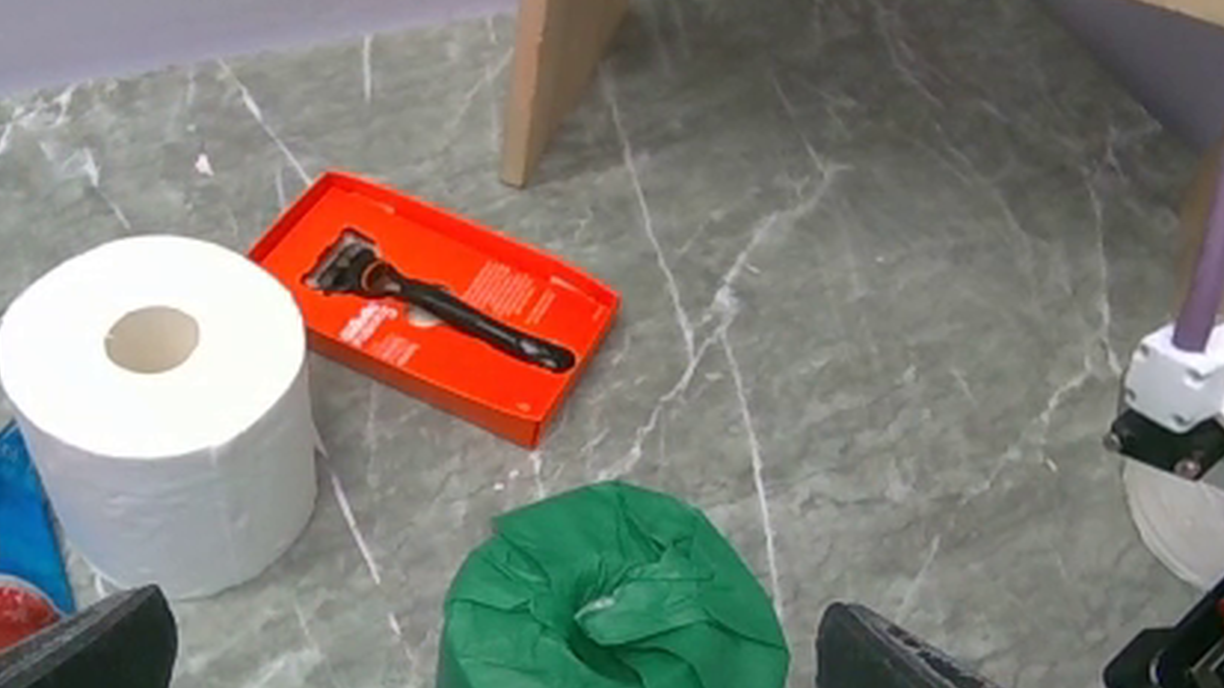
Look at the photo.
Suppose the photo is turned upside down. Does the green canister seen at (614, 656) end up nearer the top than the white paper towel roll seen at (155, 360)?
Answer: Yes
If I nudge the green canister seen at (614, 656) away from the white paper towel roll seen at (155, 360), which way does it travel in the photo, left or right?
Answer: Right
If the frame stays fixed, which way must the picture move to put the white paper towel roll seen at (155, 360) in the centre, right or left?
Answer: Right
